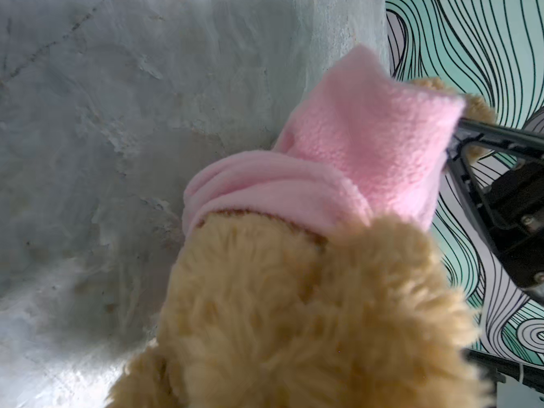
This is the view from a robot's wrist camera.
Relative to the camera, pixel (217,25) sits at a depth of 18.1 cm.
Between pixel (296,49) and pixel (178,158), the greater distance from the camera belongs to pixel (296,49).
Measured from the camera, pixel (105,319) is 12.5 cm away.
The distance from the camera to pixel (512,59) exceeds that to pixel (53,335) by 38.0 cm.
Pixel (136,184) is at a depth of 13.7 cm.
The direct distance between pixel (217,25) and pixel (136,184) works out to 11.4 cm.
